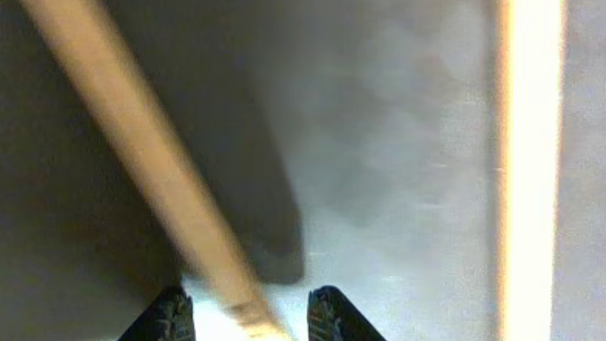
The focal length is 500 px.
Measured in 3D, the distance from the spot at pixel (552, 139) to the spot at pixel (498, 88) is 2.2 cm.
The estimated depth of the spot at pixel (241, 64) from the camera is 8.9 cm.
The depth of the spot at pixel (552, 22) is 11.3 cm.
Comparing the spot at pixel (498, 88) with the spot at pixel (119, 207), the object at greater depth is the spot at pixel (498, 88).
Comparing the spot at pixel (386, 300) and the spot at pixel (182, 155), the more distant object is the spot at pixel (386, 300).
Relative to the camera, the spot at pixel (552, 139) sits at a depth of 12.3 cm.
Taking depth into account, the spot at pixel (182, 155) and the spot at pixel (241, 64) are 1.9 cm apart.
